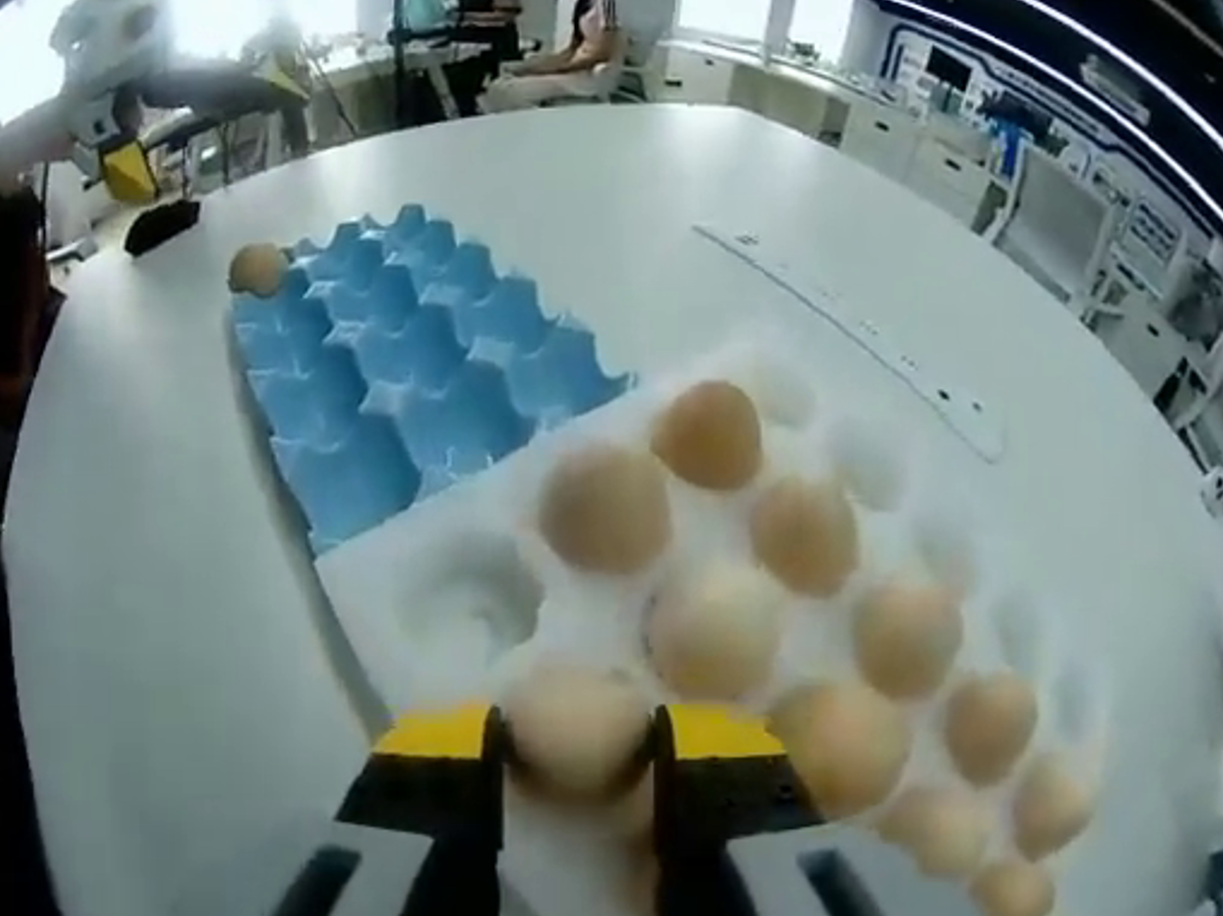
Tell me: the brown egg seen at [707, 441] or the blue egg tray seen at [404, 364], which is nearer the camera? the brown egg
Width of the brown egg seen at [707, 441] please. approximately 4 cm
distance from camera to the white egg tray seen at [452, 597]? approximately 15 cm
